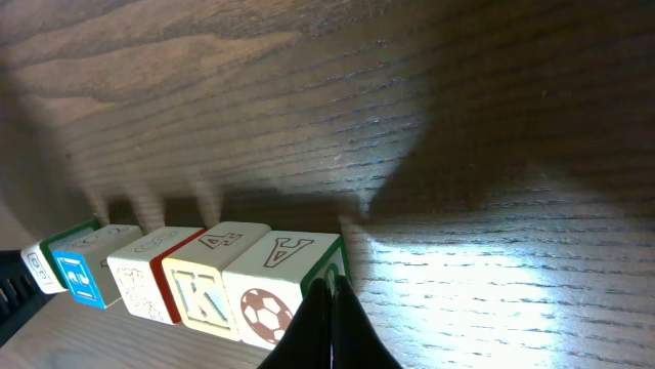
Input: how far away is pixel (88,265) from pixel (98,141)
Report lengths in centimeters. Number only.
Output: 6.1
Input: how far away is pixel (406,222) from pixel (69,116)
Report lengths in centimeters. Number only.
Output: 17.7
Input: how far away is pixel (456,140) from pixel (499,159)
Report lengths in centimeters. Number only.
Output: 1.2
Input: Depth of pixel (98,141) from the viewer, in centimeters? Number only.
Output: 16.5
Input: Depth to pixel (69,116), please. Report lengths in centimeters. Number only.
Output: 17.0
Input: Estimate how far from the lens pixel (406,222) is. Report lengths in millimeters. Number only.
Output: 103
